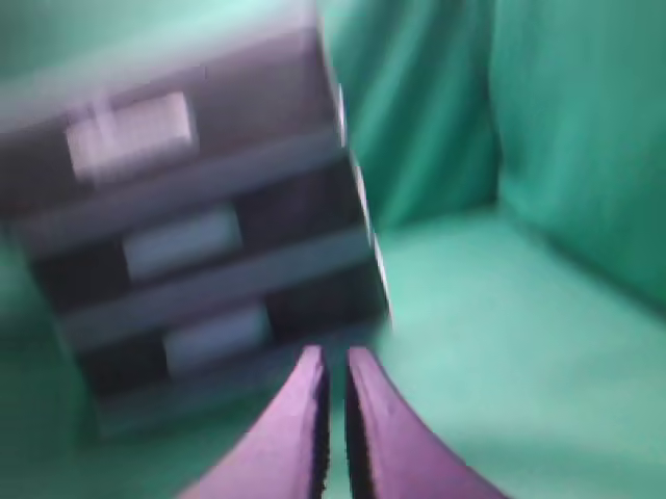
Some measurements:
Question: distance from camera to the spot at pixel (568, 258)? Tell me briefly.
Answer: About 46.4 cm from the camera.

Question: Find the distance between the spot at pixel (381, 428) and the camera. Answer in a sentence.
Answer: It's roughly 8.1 cm from the lens.

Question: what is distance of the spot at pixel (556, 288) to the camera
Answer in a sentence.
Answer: It's 42.8 cm away.

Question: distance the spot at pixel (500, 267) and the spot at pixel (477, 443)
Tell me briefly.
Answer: ~20.1 cm

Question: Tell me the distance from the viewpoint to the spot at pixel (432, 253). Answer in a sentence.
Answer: The spot at pixel (432, 253) sits about 53.1 cm away.

